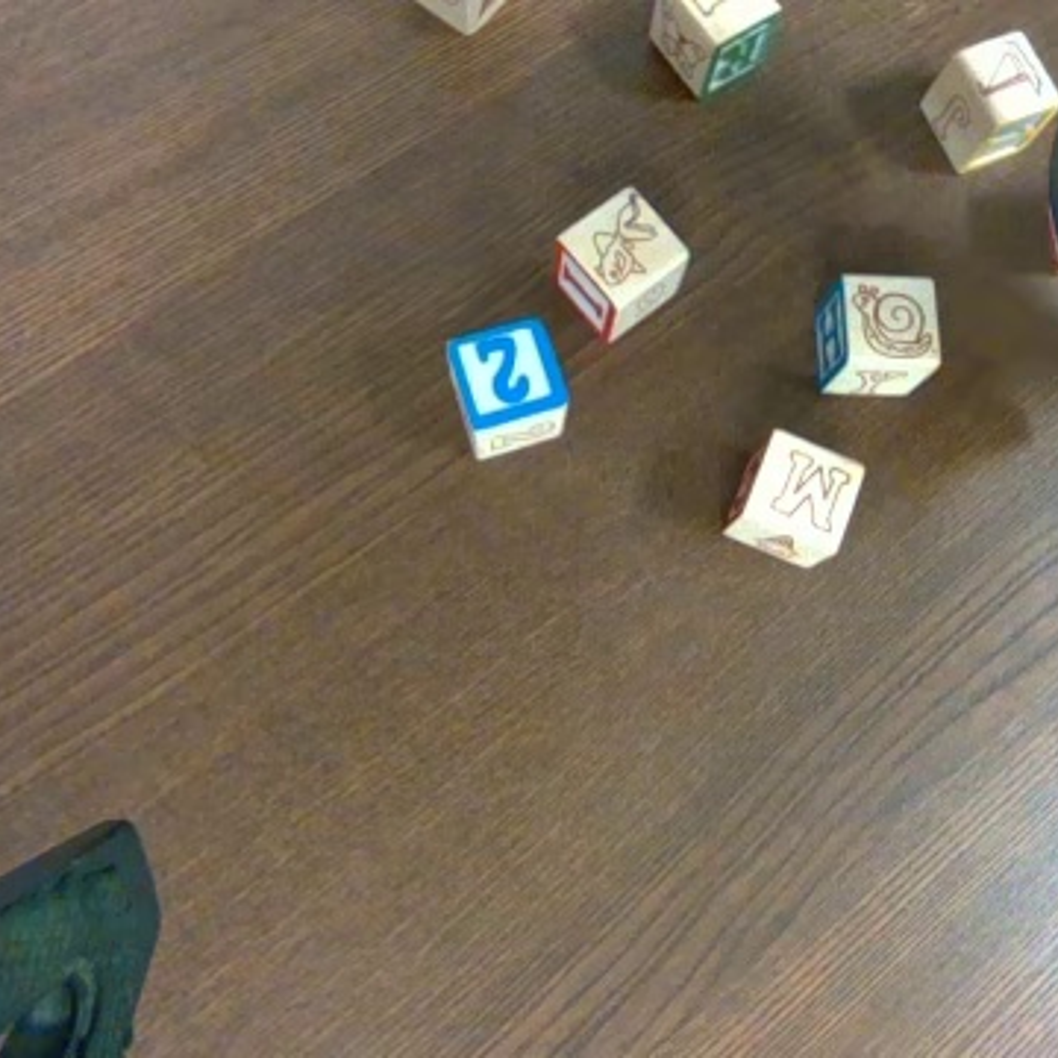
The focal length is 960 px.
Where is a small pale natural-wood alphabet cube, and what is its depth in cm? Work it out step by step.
Position in the image: (797, 495)
Opposite edges: (745, 480), (848, 522)
Size in the image = sqrt((848 - 745)^2 + (522 - 480)^2) = 111 px
True size ≈ 3.3 cm
Depth = focal length * true size / size in the image = 960 * 3.3 / 111 = 28.5 cm
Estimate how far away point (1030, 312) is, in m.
0.341
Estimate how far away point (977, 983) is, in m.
0.291
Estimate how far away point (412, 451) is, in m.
0.305
